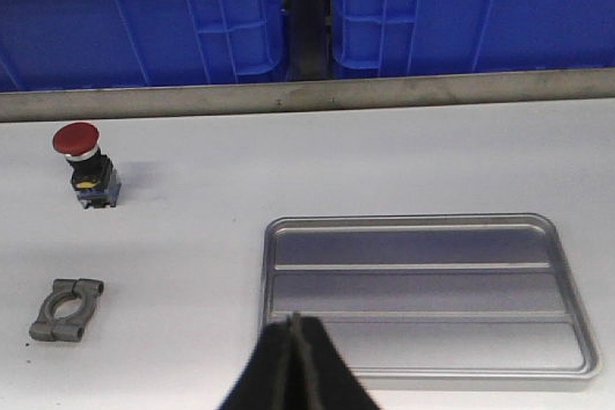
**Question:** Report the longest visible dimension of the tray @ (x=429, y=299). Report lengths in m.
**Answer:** 0.230 metres

